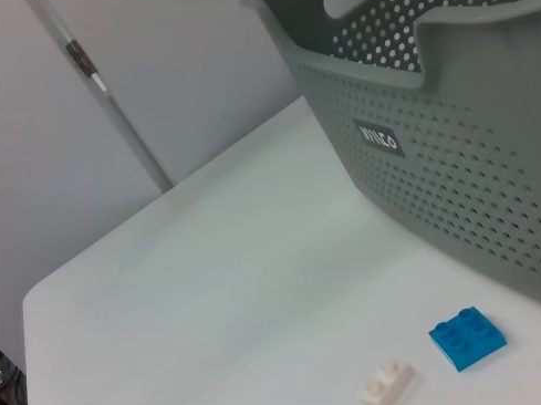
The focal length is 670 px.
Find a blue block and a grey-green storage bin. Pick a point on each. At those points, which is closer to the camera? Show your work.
Blue block: pixel (467, 336), depth: about 38.3 cm
Grey-green storage bin: pixel (440, 87), depth: about 30.3 cm
Compare the depths: 30.3 < 38.3
Closer: grey-green storage bin
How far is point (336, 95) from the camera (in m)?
0.433
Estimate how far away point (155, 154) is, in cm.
83.5
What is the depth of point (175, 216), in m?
0.751
